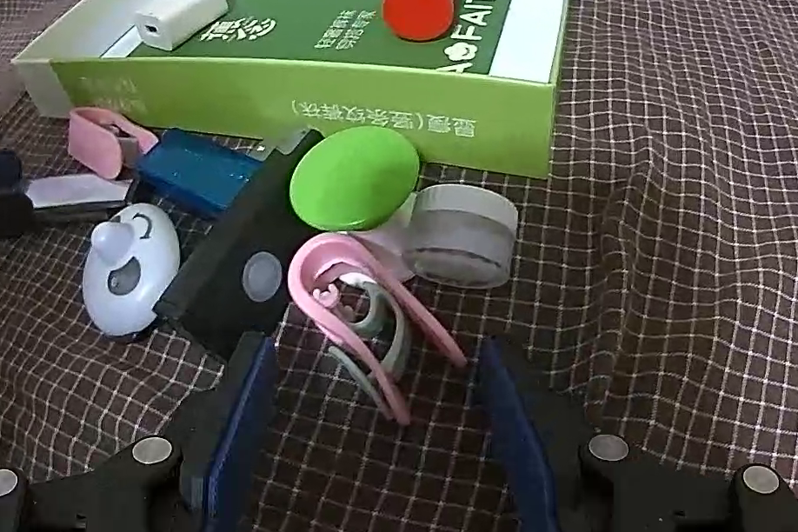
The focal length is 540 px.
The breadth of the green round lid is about 3 centimetres.
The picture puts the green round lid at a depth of 13 centimetres.
